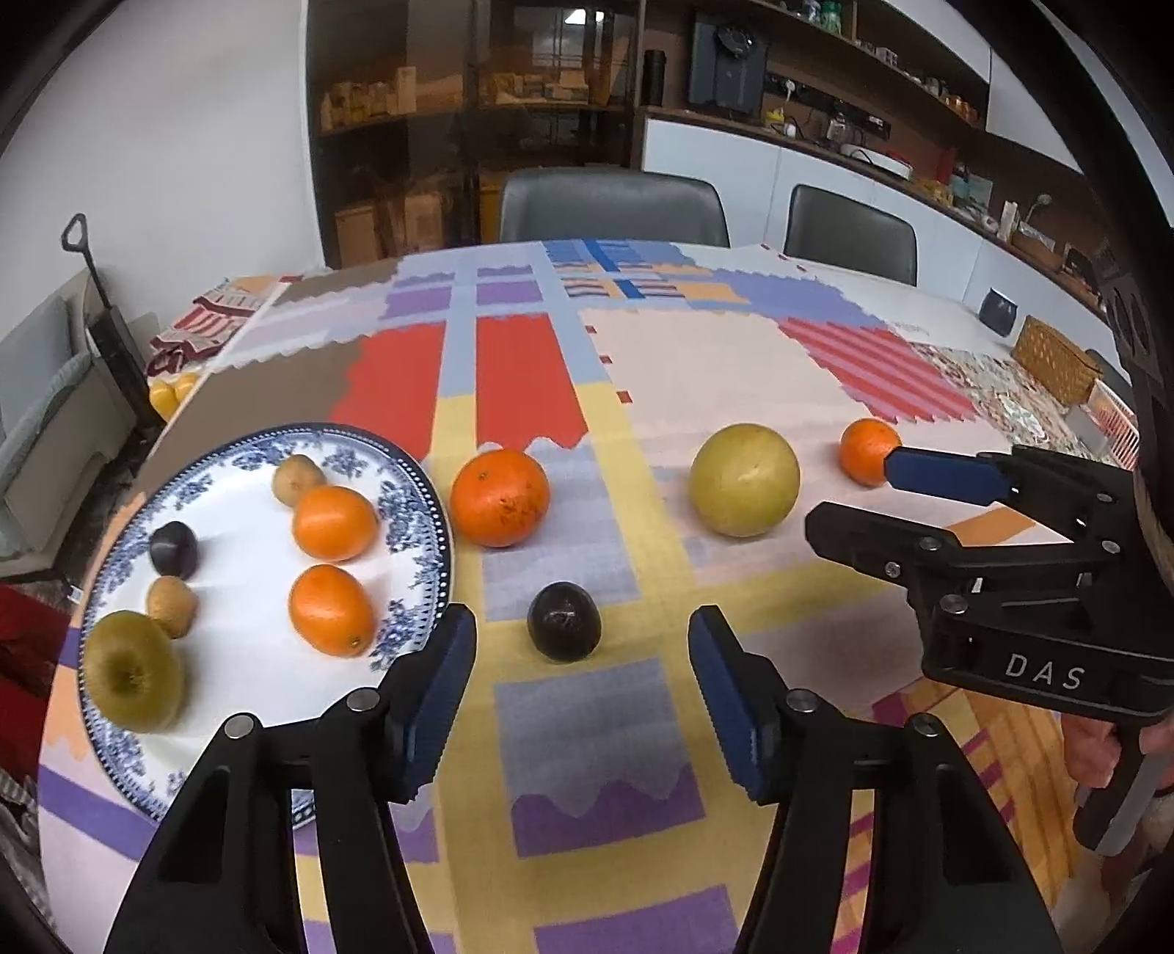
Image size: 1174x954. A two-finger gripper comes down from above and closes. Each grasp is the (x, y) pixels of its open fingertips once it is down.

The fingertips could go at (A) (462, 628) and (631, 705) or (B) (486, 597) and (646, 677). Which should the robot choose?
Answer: B

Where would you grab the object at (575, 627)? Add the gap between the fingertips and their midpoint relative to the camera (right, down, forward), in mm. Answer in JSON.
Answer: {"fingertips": [[500, 629], [627, 632]], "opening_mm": 45, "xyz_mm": [-6, 47, 156]}

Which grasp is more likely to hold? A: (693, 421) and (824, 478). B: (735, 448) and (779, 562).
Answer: B

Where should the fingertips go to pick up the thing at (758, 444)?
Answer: [[688, 445], [798, 561]]

